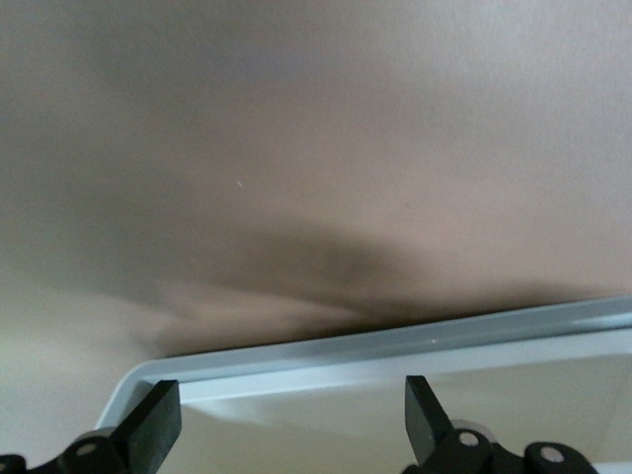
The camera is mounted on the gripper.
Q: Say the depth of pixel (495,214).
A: 0.157 m.
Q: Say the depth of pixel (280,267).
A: 0.181 m.
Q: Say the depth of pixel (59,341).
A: 0.225 m.
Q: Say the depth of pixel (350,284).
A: 0.185 m.
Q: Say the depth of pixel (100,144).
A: 0.147 m.
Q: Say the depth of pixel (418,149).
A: 0.141 m.
